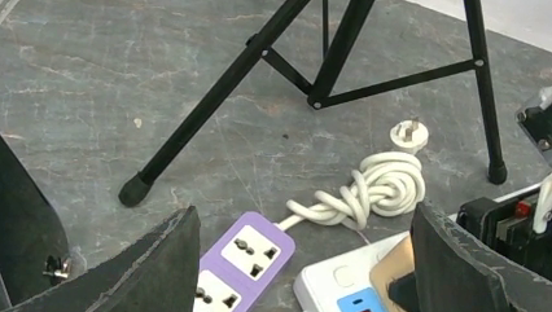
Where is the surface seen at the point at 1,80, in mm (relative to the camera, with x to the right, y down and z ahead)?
(-231, -64, 490)

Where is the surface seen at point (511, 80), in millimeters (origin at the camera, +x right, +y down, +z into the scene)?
(296, -94, 684)

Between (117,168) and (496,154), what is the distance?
1.153ft

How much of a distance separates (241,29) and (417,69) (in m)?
0.209

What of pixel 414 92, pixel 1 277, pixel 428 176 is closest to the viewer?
pixel 1 277

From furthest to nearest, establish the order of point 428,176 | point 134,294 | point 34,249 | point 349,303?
1. point 428,176
2. point 349,303
3. point 34,249
4. point 134,294

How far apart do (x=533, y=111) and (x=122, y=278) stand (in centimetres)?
25.4

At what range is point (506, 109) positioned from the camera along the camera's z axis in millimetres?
647

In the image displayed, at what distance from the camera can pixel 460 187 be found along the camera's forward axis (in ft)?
1.804

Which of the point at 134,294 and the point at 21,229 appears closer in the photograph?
the point at 134,294

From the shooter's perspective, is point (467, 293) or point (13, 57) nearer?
point (467, 293)

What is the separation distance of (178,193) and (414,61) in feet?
1.116

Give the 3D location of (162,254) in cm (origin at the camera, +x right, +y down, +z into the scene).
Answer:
(-2.2, 1.9, 11.1)

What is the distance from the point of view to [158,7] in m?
0.595

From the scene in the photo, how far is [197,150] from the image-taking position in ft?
1.626

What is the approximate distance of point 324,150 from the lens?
1.748ft

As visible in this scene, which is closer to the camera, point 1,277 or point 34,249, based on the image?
point 1,277

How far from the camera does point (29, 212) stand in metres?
0.313

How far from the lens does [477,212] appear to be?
0.287m

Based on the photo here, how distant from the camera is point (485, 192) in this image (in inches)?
21.86

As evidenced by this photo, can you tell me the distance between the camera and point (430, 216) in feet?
0.427

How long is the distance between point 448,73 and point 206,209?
23.5 centimetres

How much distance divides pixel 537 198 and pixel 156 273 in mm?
255
